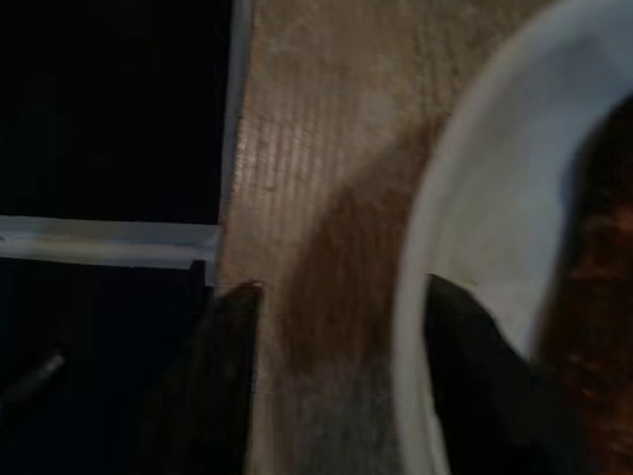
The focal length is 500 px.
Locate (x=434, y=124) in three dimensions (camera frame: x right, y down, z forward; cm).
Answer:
(3.7, -3.5, 15.5)

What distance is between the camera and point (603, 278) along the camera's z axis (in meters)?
0.135

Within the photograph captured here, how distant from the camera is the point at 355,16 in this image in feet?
0.506

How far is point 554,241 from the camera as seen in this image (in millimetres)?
139

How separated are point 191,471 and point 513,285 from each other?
10.0cm

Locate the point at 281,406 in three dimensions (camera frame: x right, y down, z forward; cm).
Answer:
(-0.9, 4.3, 13.1)

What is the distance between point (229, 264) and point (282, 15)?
0.252ft

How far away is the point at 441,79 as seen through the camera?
15.9cm

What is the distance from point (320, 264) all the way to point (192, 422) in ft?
0.244

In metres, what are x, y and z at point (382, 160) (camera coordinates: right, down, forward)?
(0.020, -0.023, 0.150)

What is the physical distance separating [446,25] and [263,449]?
140 millimetres

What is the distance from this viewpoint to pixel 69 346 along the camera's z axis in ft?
2.458

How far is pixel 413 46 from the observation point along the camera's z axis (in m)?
0.158

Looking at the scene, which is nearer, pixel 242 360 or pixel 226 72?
pixel 242 360

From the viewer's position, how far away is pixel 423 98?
0.513ft

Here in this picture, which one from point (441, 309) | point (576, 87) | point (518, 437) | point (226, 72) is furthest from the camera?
point (226, 72)

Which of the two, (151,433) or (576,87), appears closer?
(151,433)

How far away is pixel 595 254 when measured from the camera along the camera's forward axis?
0.451 ft

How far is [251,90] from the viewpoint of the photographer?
0.464 feet

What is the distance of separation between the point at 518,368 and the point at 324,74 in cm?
10.2

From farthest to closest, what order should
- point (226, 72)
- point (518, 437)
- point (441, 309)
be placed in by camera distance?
point (226, 72) → point (441, 309) → point (518, 437)

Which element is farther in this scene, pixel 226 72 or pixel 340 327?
pixel 226 72

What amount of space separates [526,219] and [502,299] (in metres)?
0.022
